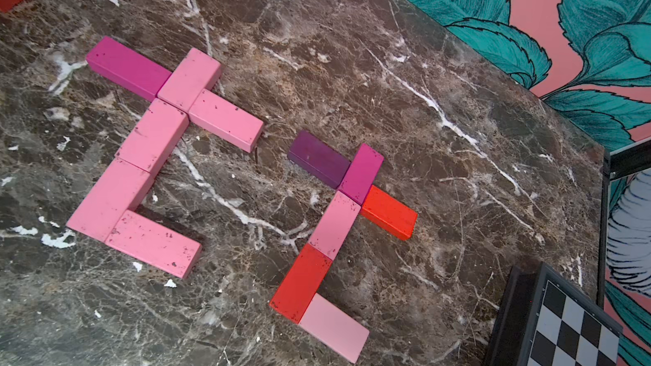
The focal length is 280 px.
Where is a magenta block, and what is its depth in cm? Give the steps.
Location: (129, 69)
Edges: (118, 84), (136, 51)
Apparent size = sqrt((136 - 118)^2 + (84 - 51)^2) = 38 px
True size ≈ 3.2 cm
Depth = focal length * true size / apparent size = 280 * 3.2 / 38 = 23.6 cm
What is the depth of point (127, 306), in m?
0.216
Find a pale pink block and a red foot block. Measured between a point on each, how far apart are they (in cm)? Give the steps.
Pale pink block: at (327, 323), depth ≈ 24.4 cm
Red foot block: at (297, 289), depth ≈ 24.4 cm
Difference in the image plane ≈ 3.8 cm
Depth difference = 24.4 - 24.4 = 0.0 cm
Straight-line distance = sqrt(difference in the image plane^2 + depth difference^2) = sqrt(3.8^2 + 0.0^2) = 3.8 cm
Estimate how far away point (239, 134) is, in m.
0.260
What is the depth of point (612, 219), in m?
0.485
